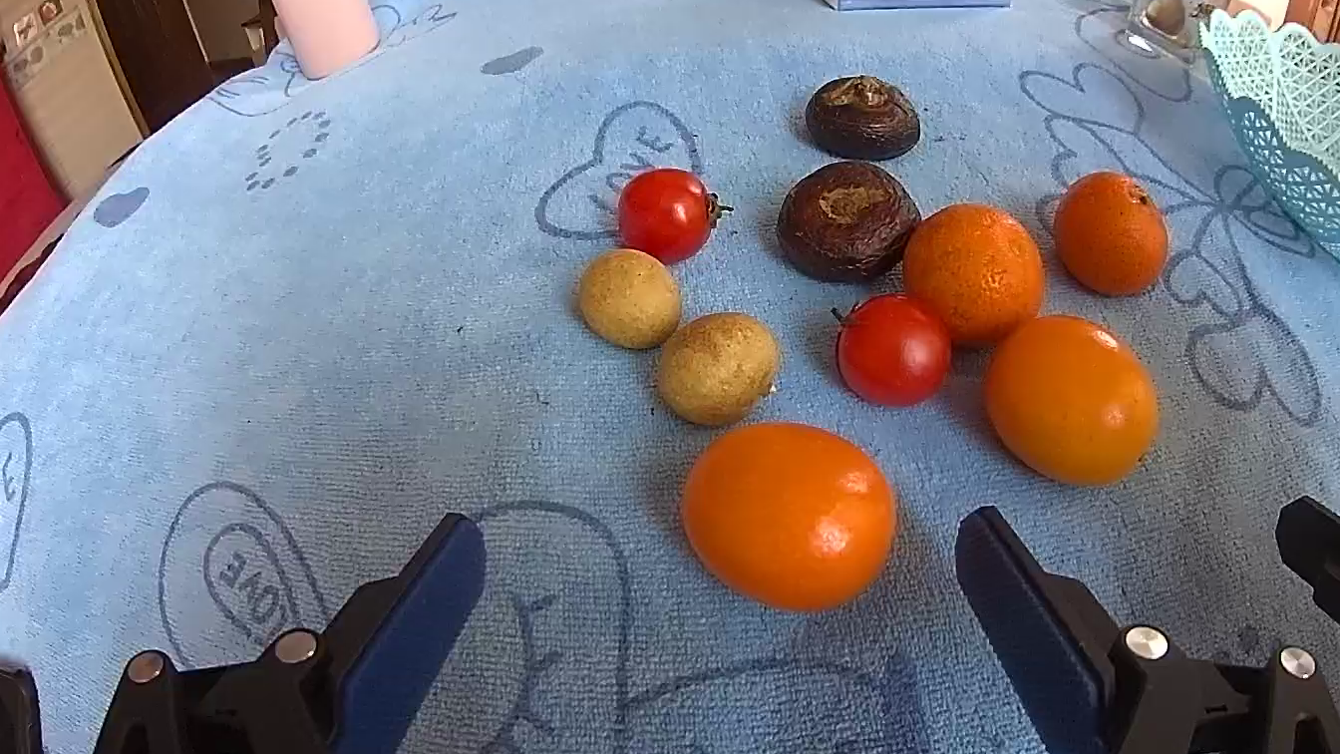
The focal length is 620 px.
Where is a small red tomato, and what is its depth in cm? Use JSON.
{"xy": [894, 349], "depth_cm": 13.7}
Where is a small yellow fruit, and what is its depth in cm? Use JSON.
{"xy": [628, 300], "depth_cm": 15.3}
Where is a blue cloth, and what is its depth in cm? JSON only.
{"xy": [307, 331], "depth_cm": 17.4}
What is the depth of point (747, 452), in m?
0.11
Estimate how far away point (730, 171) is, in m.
0.21
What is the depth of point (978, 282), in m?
0.14
